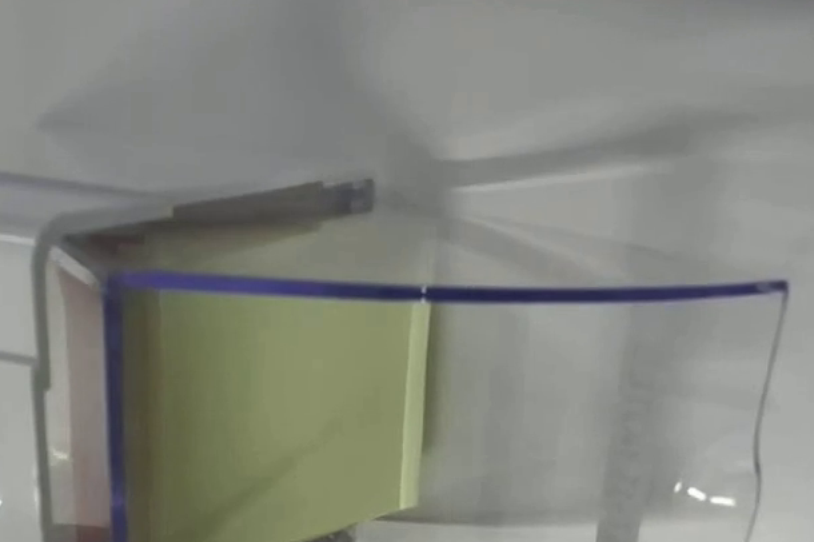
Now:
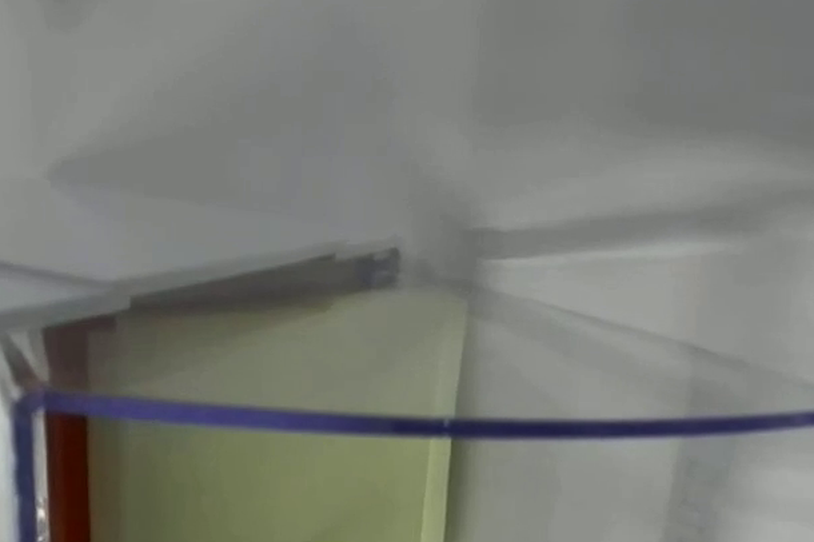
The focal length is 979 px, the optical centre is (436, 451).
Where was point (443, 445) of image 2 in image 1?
[420, 359]
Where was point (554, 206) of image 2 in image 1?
[510, 135]
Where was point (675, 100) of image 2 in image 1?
[612, 39]
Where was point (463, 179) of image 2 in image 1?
[429, 114]
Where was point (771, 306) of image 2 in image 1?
[698, 216]
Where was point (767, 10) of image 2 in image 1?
out of view
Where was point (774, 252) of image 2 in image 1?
[699, 169]
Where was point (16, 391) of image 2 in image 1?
[99, 278]
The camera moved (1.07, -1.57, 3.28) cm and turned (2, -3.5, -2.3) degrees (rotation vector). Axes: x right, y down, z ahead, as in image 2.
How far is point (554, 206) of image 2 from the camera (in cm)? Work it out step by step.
Match in image 1: (510, 135)
Lens distortion: small
With the camera's turn undone = (510, 135) rotated by (-2, 3.5, 2.3) degrees = (581, 175)
Shift in y = 175 - 206 = -31 px
Pixels from centre = 175 - 451 = -276 px
Depth = (focal length * move down - pixels from centre * move ahead) / shift = (979 * (-1.57) - (-276) * 3.28) / (-31) = (-1537.03 - (-905.28)) / (-31) = -631.75 / (-31) = 20.4 cm
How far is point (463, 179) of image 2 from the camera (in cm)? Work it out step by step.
Match in image 1: (429, 114)
Lens distortion: small
With the camera's turn undone = (429, 114) rotated by (-2, 3.5, 2.3) degrees = (501, 152)
Shift in x = 501 - 463 = 38 px
Pixels from centre = 501 - 436 = 65 px
Depth = (focal length * move right - pixels from centre * move ahead) / shift = (979 * 1.07 - 65 * 3.28) / 38 = (1047.53 - 213.2) / 38 = 834.33 / 38 = 22.0 cm
